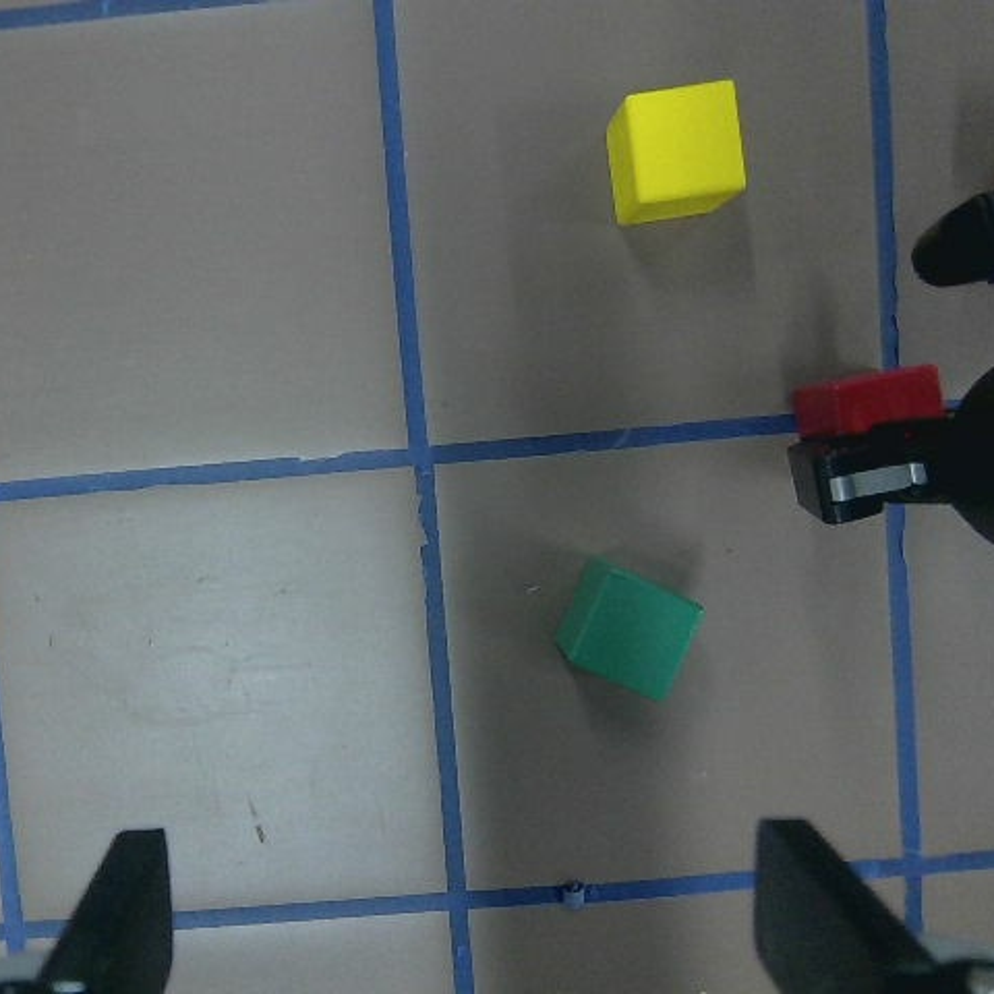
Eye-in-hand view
the red block from gripper fingertips = 36 cm
